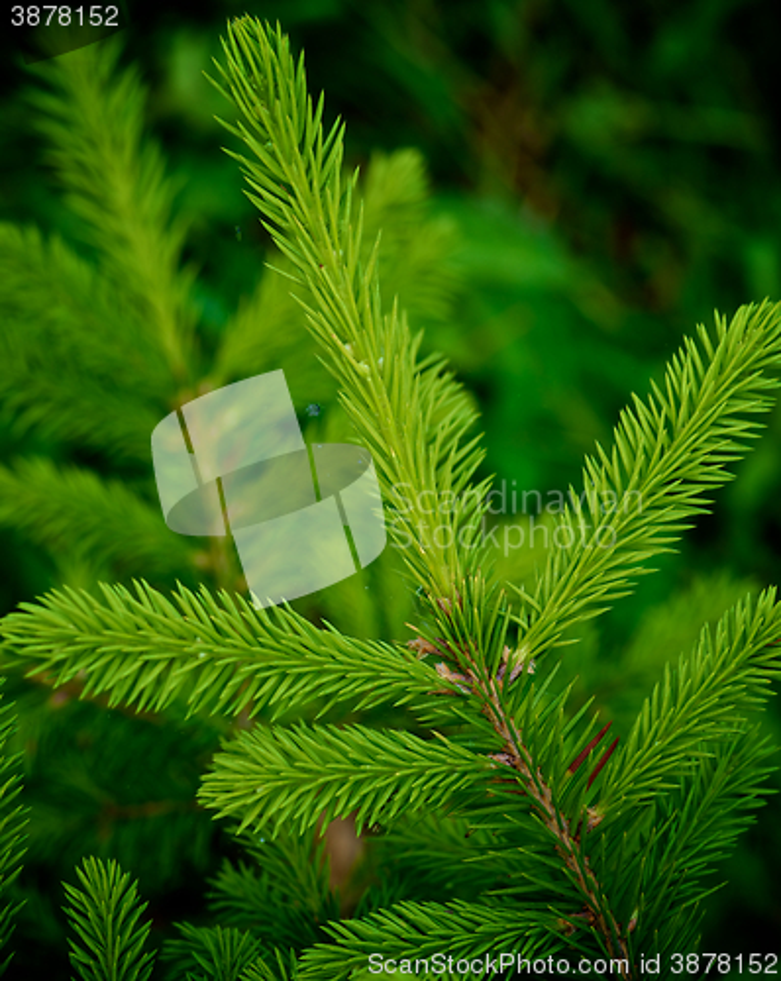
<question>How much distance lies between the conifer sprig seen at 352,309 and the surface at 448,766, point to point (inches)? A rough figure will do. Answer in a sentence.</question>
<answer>From the conifer sprig seen at 352,309 to the surface at 448,766 it is 4 inches.</answer>
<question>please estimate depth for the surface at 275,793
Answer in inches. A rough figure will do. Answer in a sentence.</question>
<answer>Measured from the camera, the surface at 275,793 is 7 inches away.</answer>
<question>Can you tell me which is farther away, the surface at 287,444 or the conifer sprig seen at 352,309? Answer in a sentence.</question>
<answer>Of the surface at 287,444 and the conifer sprig seen at 352,309, the one with the larger depth is the surface at 287,444.</answer>
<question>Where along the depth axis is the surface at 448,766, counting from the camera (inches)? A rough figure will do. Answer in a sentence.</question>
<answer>The z-distance from the camera to the surface at 448,766 is 8 inches.</answer>
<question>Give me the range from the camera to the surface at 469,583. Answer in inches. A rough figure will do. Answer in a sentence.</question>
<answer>Relative to the camera, the surface at 469,583 sits at a depth of 8 inches.</answer>
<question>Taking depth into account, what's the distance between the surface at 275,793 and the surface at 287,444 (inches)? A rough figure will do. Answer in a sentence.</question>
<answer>Measured in 3D, the distance from the surface at 275,793 to the surface at 287,444 is 4 inches.</answer>
